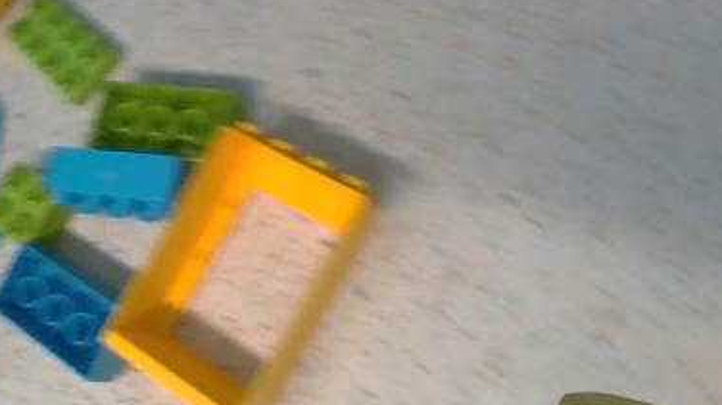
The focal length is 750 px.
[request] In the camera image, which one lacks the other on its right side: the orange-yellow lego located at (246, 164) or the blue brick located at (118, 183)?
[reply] the orange-yellow lego
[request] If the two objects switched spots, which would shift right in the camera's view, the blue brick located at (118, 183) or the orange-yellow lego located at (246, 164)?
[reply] the blue brick
